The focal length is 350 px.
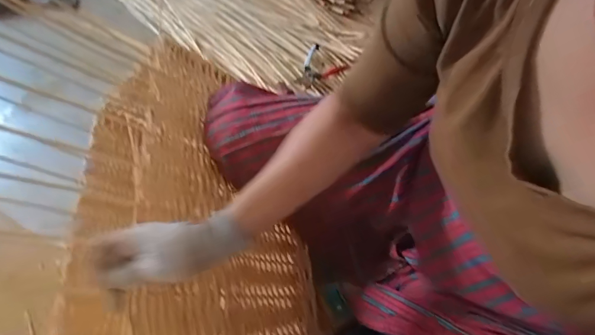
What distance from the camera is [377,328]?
0.475 meters

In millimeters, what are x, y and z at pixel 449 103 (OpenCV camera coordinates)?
(124, -52, 286)

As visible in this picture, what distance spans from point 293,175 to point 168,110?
0.897 ft

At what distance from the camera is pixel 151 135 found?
0.521m

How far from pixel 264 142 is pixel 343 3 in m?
0.940

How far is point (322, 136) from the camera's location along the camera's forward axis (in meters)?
0.406

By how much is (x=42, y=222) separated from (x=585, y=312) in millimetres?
1003

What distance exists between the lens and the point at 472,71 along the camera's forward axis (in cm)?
25.5

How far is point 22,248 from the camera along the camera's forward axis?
84.1 centimetres

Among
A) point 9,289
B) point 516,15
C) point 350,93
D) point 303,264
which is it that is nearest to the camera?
point 516,15

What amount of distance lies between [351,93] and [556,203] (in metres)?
0.231

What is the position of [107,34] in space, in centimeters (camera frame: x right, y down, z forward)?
(-75.7, -53.1, 139.7)

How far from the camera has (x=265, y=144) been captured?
52.3 cm

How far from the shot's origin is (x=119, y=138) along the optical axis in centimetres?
75.6

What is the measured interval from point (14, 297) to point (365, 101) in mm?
911

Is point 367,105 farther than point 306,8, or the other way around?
point 306,8

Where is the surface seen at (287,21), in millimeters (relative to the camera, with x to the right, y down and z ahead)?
(-35, -490, 1178)

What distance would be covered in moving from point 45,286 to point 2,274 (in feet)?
0.393

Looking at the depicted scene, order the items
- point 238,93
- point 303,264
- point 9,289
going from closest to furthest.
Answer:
point 238,93, point 303,264, point 9,289

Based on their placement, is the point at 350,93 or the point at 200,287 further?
the point at 200,287

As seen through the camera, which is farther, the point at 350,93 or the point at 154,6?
the point at 154,6

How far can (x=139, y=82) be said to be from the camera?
701 mm

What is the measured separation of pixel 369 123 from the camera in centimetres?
41.0
